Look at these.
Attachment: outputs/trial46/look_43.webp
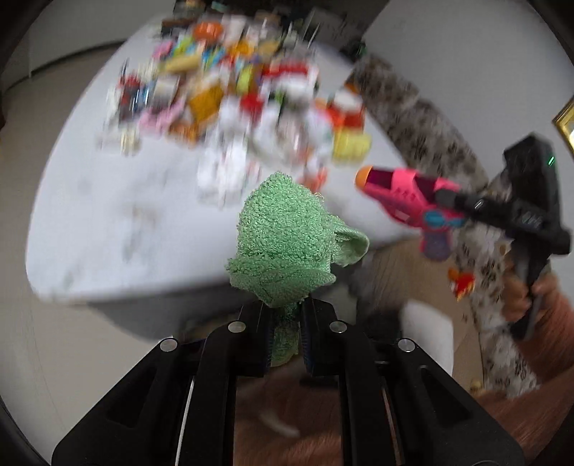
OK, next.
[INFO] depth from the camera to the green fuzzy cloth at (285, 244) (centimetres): 9
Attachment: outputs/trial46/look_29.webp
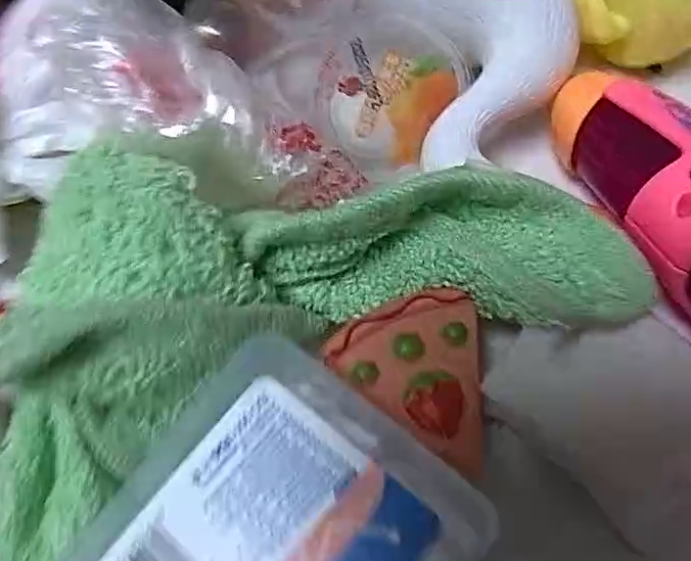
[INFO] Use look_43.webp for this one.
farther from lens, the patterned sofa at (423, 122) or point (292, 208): patterned sofa at (423, 122)
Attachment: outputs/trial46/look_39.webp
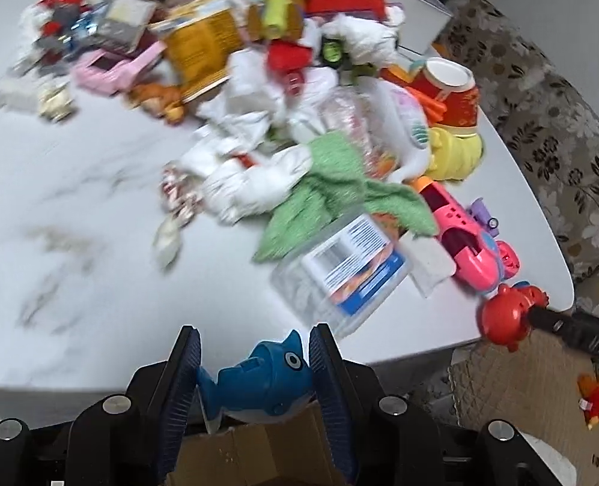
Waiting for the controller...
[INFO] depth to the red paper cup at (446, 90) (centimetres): 32
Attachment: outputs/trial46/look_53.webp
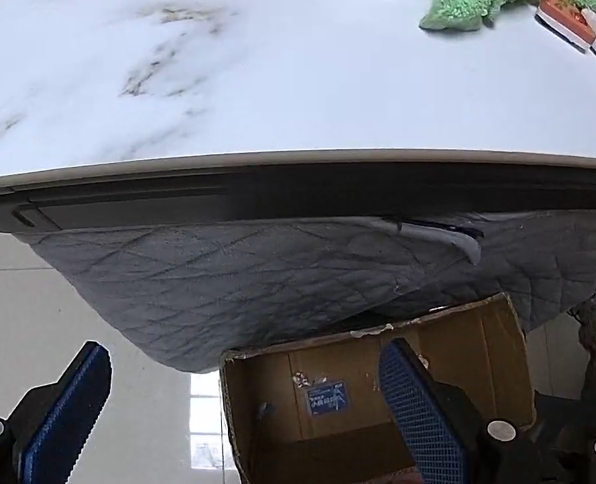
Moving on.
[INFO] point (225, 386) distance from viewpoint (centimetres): 44
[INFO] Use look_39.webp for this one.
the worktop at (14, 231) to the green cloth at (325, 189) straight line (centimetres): 20
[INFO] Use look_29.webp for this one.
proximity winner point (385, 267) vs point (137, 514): point (137, 514)
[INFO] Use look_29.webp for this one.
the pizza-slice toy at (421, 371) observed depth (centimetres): 13
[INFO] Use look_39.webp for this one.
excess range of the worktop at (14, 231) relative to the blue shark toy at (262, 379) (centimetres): 7
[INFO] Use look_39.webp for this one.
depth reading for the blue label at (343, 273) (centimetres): 22
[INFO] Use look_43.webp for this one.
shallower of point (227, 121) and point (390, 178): point (390, 178)
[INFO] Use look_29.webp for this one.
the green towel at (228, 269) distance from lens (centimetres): 12
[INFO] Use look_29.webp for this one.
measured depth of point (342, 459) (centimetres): 11
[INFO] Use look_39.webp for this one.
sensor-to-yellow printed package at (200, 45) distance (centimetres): 23
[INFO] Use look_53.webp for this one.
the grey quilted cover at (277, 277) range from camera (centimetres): 35
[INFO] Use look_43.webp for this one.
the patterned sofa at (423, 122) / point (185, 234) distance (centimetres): 165
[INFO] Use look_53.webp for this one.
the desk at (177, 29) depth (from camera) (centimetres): 18
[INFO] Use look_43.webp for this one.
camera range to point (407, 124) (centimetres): 133
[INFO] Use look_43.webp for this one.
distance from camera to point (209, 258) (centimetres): 23
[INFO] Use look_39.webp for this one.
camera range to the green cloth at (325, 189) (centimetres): 24
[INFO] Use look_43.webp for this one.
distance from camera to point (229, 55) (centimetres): 29
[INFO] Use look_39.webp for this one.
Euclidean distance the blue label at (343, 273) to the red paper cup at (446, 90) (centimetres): 22
